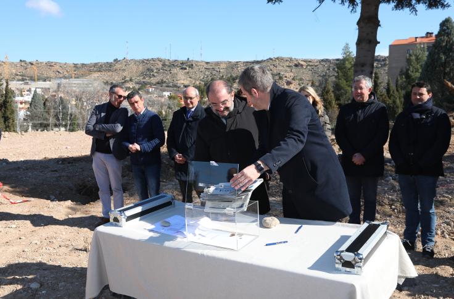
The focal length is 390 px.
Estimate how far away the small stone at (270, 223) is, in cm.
248.8
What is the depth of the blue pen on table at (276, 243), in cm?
221.2
